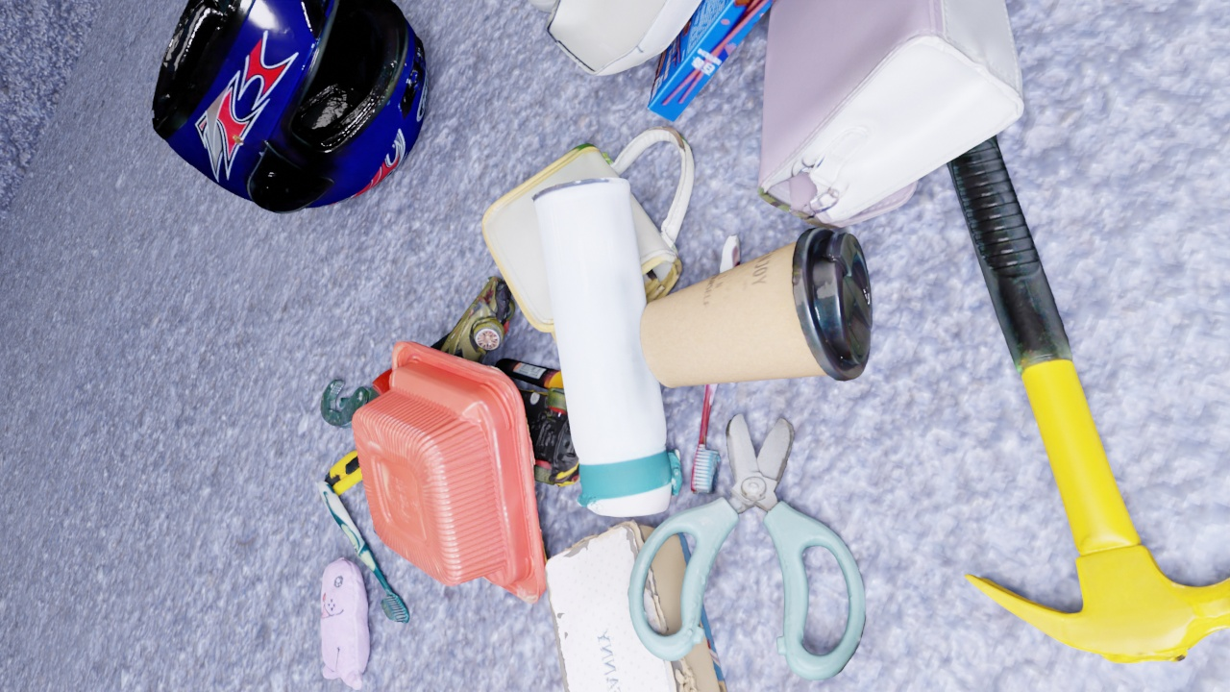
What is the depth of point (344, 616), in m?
0.752
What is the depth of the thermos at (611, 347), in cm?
59.7
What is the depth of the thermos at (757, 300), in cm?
54.9
